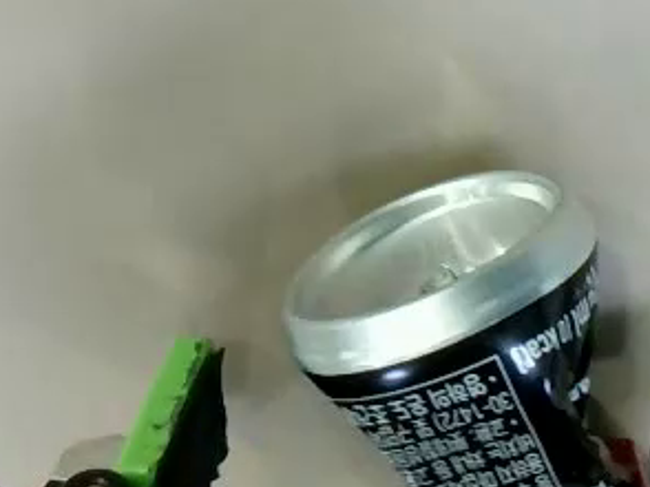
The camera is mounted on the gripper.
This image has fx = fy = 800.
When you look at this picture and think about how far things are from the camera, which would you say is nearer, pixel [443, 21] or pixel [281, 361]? pixel [443, 21]
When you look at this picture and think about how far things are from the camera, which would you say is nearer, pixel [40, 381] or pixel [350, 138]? pixel [350, 138]
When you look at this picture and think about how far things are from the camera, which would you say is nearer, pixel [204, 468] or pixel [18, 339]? pixel [204, 468]
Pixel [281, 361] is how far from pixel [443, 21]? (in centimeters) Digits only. 7.3
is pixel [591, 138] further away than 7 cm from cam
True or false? true
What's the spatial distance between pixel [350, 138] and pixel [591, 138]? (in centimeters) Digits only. 4.4
